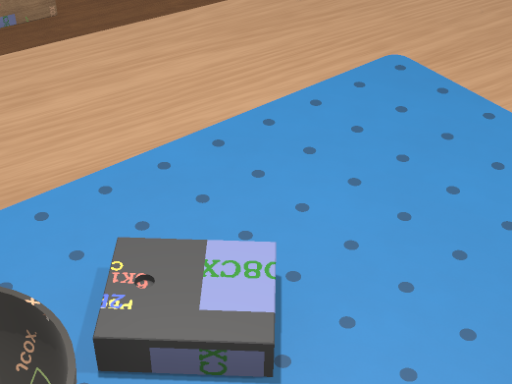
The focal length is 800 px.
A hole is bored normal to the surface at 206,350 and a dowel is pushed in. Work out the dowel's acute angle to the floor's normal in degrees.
90°
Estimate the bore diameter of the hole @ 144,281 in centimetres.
1 cm
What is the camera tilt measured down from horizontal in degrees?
37°
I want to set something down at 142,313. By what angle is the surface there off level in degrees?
0°
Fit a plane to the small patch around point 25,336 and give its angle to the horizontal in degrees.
71°
